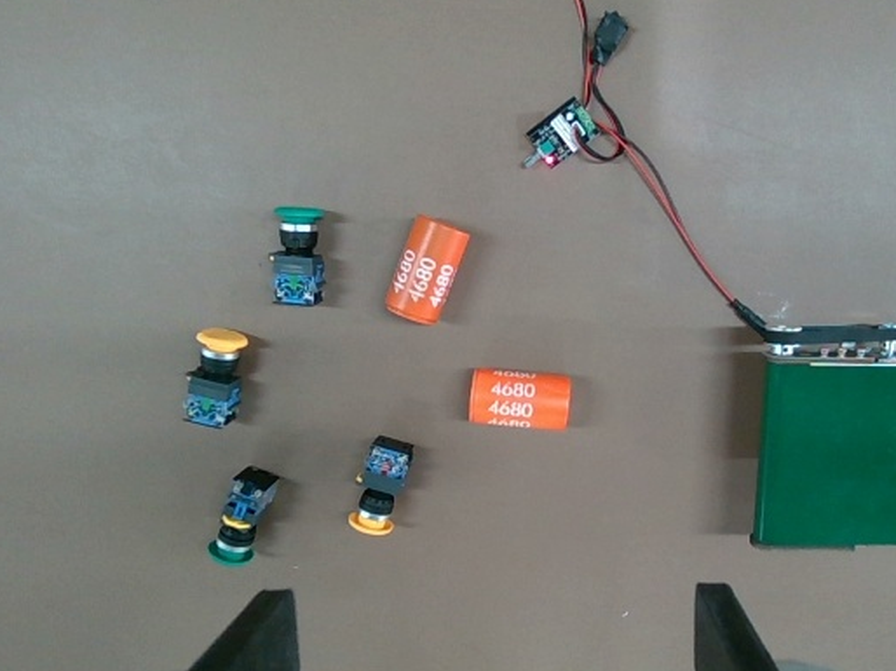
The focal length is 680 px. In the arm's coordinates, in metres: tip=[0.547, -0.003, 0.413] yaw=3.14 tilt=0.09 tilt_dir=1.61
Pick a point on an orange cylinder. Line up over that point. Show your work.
Orange cylinder: at (426, 269)
Spot straight below the gripper: (528, 332)
Offset right in the image ≈ -0.078 m
Offset up in the image ≈ 0.058 m
Image right, in the arm's axes = (cos(yaw), sin(yaw)) = (cos(3.14), sin(3.14)) = (-1.000, 0.002)
Image up, in the arm's axes = (-sin(yaw), cos(yaw)) = (-0.002, -1.000)
Move = offset right × image right + offset up × image up = -0.078 × (-1.000, 0.002) + 0.058 × (-0.002, -1.000) = (0.078, -0.058) m
New position = tip + move = (0.547, -0.003) + (0.078, -0.058) = (0.625, -0.061) m
Length of the move = √(0.078² + (-0.058)²) = 0.097 m
Already lined up (within 0.02 m)? 0.097 ≥ 0.02, so no
